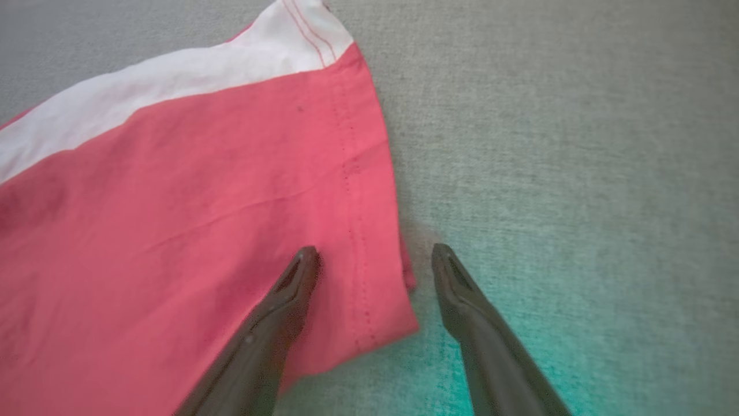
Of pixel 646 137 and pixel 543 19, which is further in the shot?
pixel 543 19

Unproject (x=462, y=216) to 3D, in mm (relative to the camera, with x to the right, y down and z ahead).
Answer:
(34, -5, 103)

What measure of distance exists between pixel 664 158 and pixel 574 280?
0.192 ft

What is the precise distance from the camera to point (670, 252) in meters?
0.089

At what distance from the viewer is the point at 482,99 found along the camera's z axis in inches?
4.58

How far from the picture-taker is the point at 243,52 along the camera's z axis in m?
0.140

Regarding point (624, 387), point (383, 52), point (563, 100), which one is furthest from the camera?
point (383, 52)

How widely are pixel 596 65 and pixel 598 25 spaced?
0.081 ft

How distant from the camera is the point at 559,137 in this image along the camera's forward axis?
10.6 cm

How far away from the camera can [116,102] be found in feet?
0.463

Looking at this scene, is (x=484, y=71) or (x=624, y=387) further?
(x=484, y=71)

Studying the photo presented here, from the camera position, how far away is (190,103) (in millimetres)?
134

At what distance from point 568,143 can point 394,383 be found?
0.107m

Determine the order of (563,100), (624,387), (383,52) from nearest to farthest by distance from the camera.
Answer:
1. (624,387)
2. (563,100)
3. (383,52)

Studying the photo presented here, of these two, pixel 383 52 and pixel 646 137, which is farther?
pixel 383 52

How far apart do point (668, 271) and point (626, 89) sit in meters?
0.073

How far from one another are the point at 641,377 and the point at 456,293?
2.50 inches

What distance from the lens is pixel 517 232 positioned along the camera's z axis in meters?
0.098

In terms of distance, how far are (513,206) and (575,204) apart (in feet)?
0.068

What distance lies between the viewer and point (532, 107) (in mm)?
112

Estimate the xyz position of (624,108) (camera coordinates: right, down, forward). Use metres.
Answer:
(0.098, -0.047, 0.106)

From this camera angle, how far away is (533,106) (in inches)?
4.41

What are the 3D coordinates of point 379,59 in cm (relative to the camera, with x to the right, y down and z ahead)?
(0.4, -8.0, 13.2)
